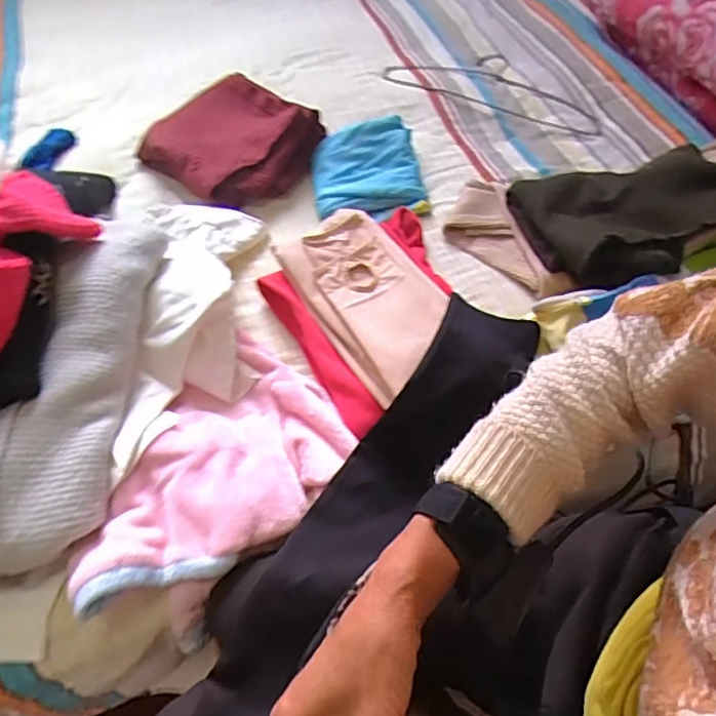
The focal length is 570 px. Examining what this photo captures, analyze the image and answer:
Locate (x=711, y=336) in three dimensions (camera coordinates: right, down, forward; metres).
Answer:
(0.186, -0.011, 0.302)

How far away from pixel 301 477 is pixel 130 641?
0.722 ft

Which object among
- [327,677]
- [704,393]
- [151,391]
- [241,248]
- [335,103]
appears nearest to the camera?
[327,677]

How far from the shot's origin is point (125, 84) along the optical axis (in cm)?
116.0

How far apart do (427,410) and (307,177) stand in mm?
447

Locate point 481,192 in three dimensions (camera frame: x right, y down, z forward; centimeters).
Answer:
(17.0, -22.8, 78.9)

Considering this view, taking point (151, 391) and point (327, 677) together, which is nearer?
point (327, 677)

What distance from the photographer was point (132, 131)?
890 mm

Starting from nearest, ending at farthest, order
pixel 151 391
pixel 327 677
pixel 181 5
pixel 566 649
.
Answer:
pixel 327 677 → pixel 566 649 → pixel 151 391 → pixel 181 5

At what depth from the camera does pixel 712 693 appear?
0.952 feet

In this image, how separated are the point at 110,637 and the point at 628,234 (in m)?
0.70

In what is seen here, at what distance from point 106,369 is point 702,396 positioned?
20.23 inches

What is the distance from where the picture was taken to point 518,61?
3.160ft

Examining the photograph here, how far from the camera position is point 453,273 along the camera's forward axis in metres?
0.75

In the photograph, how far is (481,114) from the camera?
3.013ft

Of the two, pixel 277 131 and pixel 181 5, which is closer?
pixel 277 131

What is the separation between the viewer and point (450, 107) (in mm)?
916

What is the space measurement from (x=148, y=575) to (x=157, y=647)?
125 millimetres

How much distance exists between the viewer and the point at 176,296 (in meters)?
0.65

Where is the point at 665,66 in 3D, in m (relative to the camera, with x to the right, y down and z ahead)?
(0.493, -0.469, 0.921)

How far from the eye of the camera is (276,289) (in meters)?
0.70

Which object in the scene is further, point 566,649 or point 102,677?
point 102,677

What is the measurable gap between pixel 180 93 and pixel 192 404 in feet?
2.44
